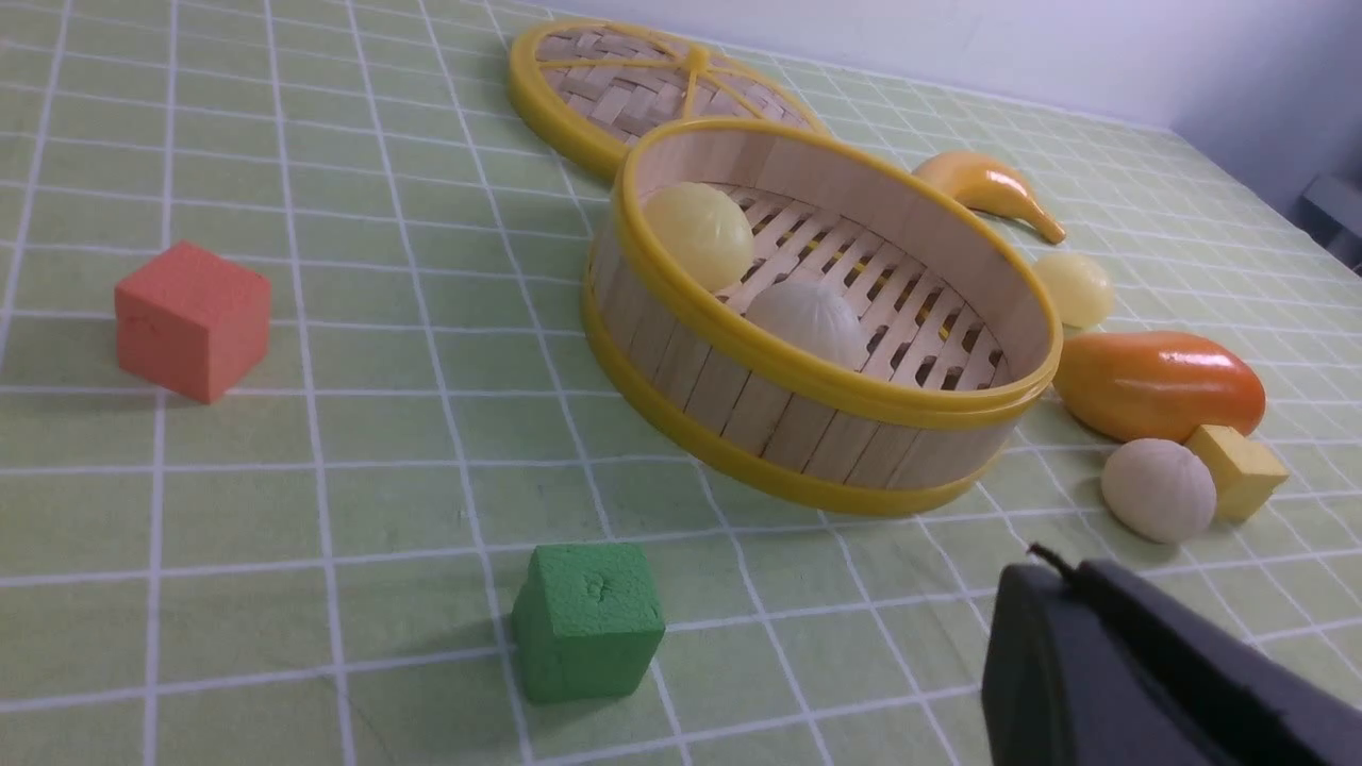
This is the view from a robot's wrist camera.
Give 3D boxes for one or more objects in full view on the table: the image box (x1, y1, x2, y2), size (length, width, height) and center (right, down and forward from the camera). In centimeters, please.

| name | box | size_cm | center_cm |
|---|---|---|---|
| green block | [512, 544, 665, 703] | [3.6, 3.3, 3.4] | [-3.1, 7.4, 29.0] |

